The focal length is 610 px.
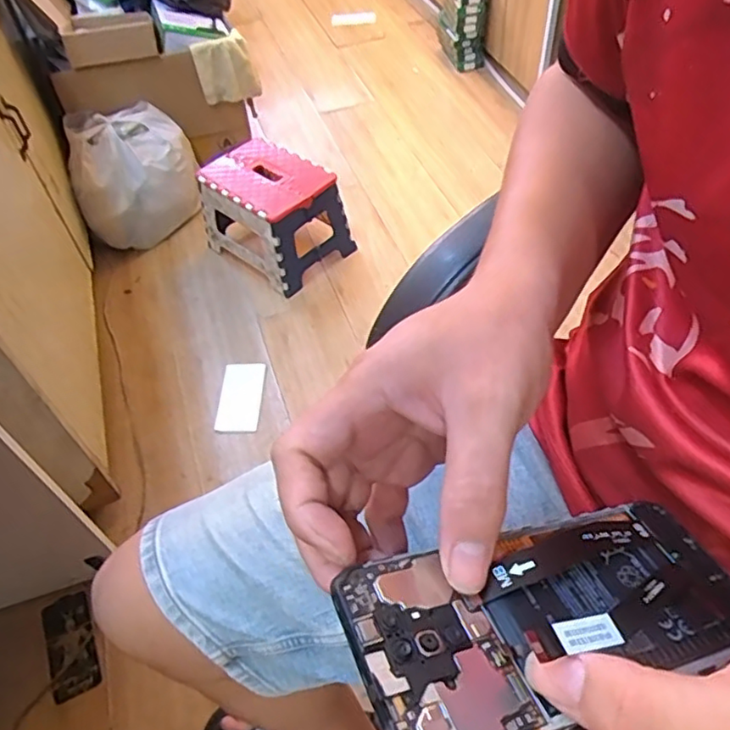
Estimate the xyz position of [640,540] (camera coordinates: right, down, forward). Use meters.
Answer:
(0.116, 0.074, 0.254)

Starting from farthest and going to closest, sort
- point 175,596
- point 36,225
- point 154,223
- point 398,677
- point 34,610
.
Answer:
point 154,223, point 36,225, point 34,610, point 175,596, point 398,677

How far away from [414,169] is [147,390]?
0.967 meters

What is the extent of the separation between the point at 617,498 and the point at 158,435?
41.22 inches

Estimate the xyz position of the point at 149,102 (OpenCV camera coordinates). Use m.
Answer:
(-0.535, -0.653, 1.539)

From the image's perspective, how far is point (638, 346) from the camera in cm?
30.1

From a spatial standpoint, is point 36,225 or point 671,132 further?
point 36,225

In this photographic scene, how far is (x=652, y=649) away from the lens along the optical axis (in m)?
0.213

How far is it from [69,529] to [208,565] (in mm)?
573

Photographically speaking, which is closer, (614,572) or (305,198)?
(614,572)

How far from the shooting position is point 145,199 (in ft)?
4.787

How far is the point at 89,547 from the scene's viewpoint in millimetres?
952

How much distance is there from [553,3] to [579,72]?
1.489 m

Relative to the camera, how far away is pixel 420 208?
1.599 meters

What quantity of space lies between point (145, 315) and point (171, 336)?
104 mm

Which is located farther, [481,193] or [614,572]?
[481,193]

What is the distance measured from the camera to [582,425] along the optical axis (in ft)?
1.145

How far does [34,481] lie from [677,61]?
2.892ft

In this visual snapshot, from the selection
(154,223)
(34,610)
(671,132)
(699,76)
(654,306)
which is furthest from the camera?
(154,223)

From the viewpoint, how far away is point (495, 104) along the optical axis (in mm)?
1888

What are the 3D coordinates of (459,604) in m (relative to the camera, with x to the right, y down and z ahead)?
(0.033, 0.085, 0.215)

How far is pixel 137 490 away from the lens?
1.107 m

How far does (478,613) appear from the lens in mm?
213
